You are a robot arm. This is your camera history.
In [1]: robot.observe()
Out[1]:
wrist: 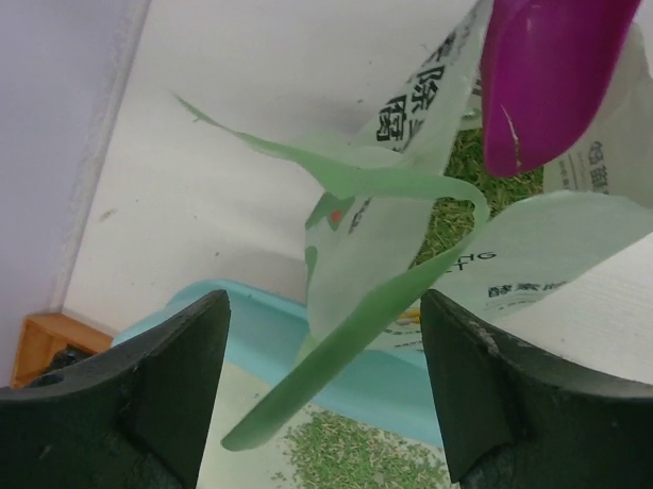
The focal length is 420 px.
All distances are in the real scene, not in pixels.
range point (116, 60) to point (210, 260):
30.2cm.
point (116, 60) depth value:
54.4cm.
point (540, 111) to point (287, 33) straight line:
35.3cm.
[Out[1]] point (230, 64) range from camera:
49.8cm.
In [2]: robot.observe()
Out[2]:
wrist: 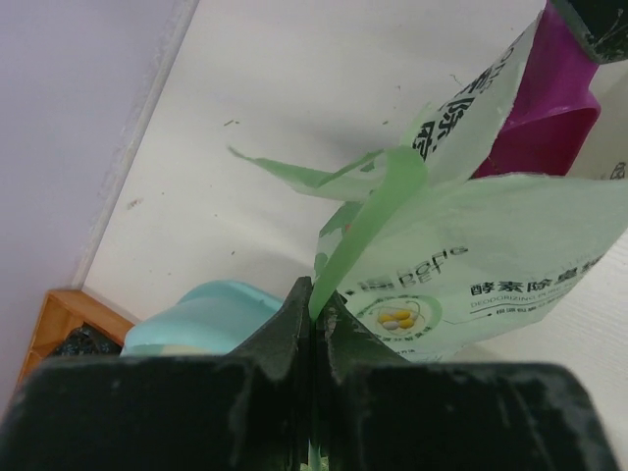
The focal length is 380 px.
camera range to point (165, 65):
54.2cm.
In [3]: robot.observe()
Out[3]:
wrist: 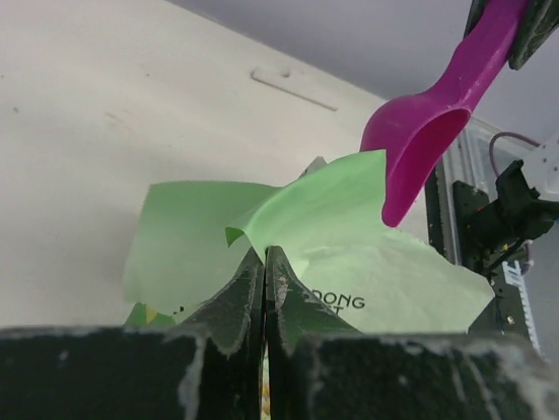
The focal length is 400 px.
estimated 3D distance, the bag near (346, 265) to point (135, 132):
38.1cm.
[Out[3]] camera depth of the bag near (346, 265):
18.7cm.
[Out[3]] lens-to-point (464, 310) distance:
21.3cm.
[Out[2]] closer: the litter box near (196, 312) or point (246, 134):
The litter box near (196, 312).
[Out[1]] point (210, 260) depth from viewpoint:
49.6cm.
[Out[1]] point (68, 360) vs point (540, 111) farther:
Point (68, 360).
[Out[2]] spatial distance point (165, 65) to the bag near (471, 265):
54.2cm.
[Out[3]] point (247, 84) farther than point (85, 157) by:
16.9cm.
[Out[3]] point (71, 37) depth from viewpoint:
51.9cm.
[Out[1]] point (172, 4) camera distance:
53.5cm.
